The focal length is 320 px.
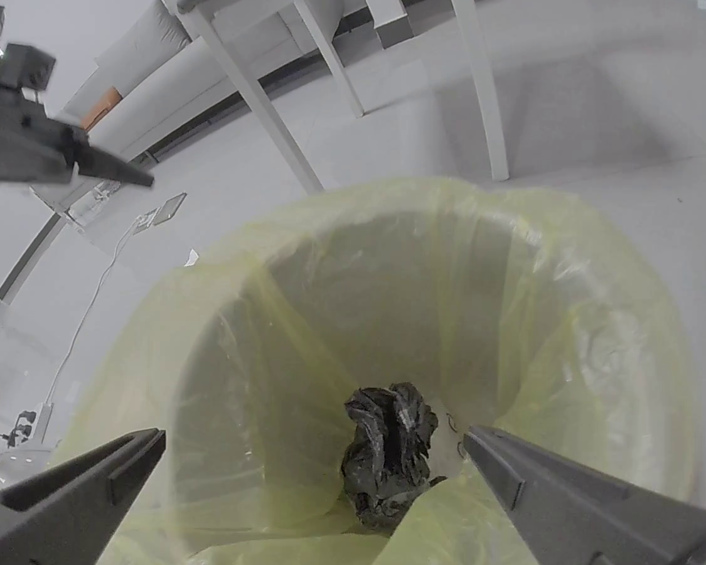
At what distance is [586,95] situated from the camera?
520mm

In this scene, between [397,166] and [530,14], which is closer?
[397,166]

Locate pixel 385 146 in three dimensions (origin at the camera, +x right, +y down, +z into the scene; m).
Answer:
(0.076, -0.299, 0.689)

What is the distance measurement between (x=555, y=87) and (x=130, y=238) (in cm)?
141.9

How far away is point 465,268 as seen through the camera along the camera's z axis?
17.8 cm

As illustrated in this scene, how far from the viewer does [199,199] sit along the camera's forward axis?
974mm

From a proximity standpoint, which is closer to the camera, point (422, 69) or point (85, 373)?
point (85, 373)

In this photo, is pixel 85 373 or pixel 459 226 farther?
pixel 85 373

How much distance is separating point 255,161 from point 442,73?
0.623 metres

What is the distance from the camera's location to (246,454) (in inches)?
6.24

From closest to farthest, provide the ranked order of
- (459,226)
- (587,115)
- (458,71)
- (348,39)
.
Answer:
(459,226), (587,115), (458,71), (348,39)

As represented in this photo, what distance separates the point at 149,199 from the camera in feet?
4.174

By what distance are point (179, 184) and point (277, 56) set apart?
67.5cm

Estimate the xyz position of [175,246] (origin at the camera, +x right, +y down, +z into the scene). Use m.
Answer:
(-0.512, -0.104, 0.849)

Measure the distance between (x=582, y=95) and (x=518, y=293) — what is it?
0.658 meters

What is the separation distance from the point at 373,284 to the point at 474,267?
6.7 cm

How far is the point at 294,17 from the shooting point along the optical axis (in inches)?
39.32

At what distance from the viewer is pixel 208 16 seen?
0.330m

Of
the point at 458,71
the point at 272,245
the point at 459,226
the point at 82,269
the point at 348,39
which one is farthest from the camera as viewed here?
the point at 348,39

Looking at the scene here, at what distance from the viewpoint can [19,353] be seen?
3.373ft

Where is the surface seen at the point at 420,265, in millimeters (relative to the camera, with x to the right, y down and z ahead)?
(41, -10, 196)

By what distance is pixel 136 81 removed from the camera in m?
1.574

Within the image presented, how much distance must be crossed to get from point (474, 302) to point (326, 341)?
4.13 inches
